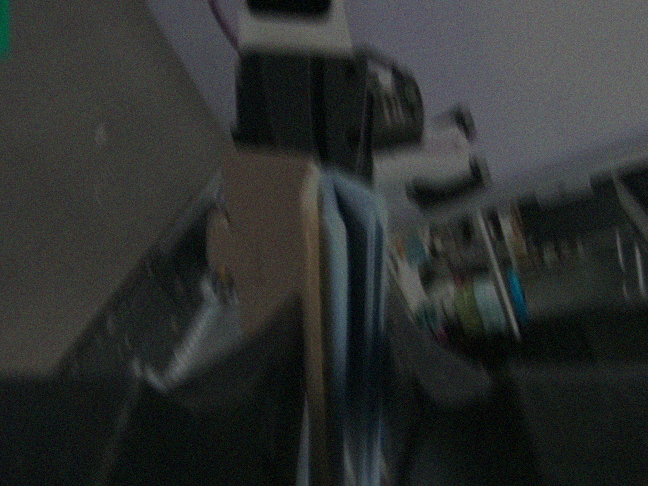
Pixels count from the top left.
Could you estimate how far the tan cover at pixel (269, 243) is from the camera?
17.1 cm
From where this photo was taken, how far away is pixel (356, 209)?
10.1 cm
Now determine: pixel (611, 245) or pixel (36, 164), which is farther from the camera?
pixel (611, 245)
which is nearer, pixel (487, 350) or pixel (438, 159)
pixel (438, 159)
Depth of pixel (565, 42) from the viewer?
69.3 cm
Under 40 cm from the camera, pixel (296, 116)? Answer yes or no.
yes
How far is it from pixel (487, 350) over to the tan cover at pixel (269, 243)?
530.2 cm
